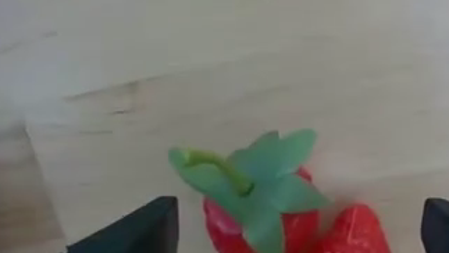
Measured along the approach axis, the fingertips are short of the red strawberry at x=302, y=223 by 9 mm.
According to the wrist camera, the red strawberry at x=302, y=223 sits relative to the claw's center line at 7 mm down.
